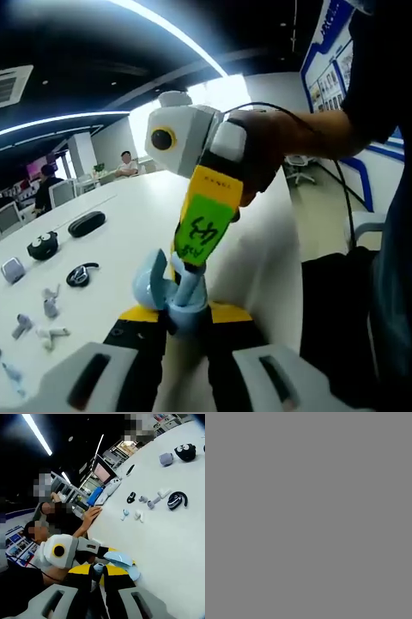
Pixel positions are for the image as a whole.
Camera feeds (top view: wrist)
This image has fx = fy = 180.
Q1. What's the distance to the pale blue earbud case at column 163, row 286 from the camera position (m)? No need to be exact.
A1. 0.09 meters

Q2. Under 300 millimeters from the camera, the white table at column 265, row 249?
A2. yes

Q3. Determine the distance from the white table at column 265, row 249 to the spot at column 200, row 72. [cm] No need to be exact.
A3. 476 centimeters

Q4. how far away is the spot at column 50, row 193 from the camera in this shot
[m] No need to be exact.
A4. 1.42 meters

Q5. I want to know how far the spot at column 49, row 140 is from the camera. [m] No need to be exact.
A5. 3.87 meters

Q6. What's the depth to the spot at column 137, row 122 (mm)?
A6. 5080 millimeters

